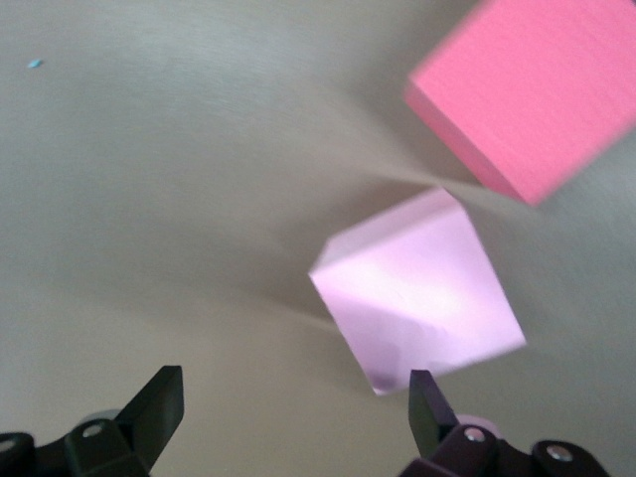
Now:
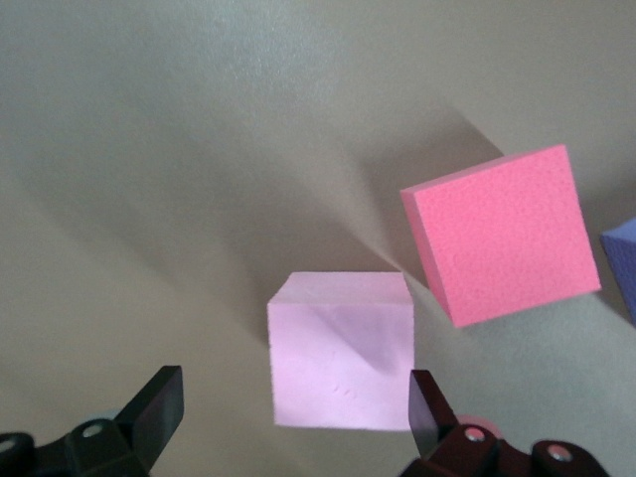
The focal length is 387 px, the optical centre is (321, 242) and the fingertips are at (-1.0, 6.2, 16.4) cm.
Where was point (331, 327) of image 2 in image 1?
[385, 272]
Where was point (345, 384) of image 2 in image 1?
[428, 324]
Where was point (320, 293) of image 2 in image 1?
[361, 243]
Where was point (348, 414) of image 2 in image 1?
[447, 354]
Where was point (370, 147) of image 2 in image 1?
[351, 71]
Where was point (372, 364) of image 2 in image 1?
[446, 291]
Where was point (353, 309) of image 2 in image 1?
[400, 243]
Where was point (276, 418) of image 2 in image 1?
[376, 388]
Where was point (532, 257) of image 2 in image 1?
[585, 81]
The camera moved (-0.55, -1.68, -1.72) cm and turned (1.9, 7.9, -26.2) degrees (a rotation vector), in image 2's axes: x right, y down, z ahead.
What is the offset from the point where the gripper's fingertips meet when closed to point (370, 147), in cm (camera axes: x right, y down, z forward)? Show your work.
Same point in image 1: (351, 71)
Lens distortion: small
Without the rotation = (351, 71) rotated by (-1.9, -7.9, 26.2) degrees = (367, 106)
Shift in y = 106 − 147 = -41 px
Pixels from centre = 106 − 242 = -136 px
Depth = (focal length × move down − pixels from centre × move ahead) ÷ shift = (387 × (-1.68) − (-136) × (-1.72)) ÷ (-41) = (-650.16 − 233.92) ÷ (-41) = -884.08 ÷ (-41) = 21.6 cm
Right of the camera = (x − centre x) × depth ÷ focal length = (370 − 321) × 21.6 ÷ 387 = 2.7 cm
Down from the camera = (y − centre y) × depth ÷ focal length = (147 − 242) × 21.6 ÷ 387 = -5.3 cm
Offset = (right, down, depth) − fingertips = (2.7, -5.3, 21.6) − (-1.0, 6.2, 16.4) = (3.7, -11.5, 5.2) cm
Would closing now pinch that exact spot? no
